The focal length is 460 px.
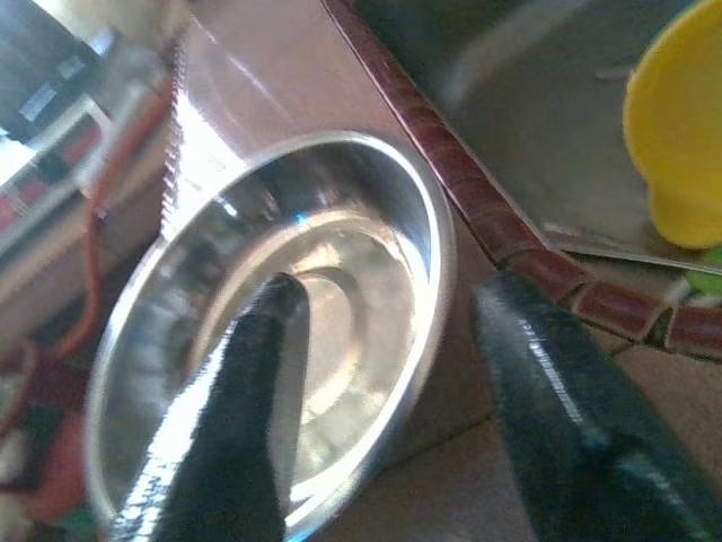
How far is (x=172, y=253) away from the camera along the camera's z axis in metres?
0.21

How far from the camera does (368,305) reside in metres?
0.16

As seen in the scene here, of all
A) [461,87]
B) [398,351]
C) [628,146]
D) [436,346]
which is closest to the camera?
[436,346]

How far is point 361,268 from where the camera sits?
0.17 meters

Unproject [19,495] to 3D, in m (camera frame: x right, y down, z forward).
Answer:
(-0.642, 0.432, 0.841)

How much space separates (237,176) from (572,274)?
14.5 centimetres

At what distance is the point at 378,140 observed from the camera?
0.532ft

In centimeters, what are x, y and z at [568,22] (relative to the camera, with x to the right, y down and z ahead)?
(17.8, -21.0, 39.2)

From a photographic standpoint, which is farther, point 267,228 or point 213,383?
point 267,228

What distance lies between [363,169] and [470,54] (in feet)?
0.97

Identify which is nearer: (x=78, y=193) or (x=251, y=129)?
(x=251, y=129)

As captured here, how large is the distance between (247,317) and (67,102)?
87.0 centimetres

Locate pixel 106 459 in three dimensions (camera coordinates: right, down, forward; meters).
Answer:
(-0.096, 0.073, 0.167)

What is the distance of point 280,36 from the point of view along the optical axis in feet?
1.06

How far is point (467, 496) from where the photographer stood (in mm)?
101

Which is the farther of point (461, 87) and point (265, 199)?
point (461, 87)

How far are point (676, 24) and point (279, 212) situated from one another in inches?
7.84

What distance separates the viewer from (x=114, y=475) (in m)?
0.16

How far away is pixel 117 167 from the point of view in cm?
70.3

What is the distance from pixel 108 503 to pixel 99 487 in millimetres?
10

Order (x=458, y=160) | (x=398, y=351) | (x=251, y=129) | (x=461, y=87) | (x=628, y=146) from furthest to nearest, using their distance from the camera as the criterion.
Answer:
(x=461, y=87), (x=251, y=129), (x=628, y=146), (x=458, y=160), (x=398, y=351)

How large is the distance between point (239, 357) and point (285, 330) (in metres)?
0.01

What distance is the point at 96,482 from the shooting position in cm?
16.1
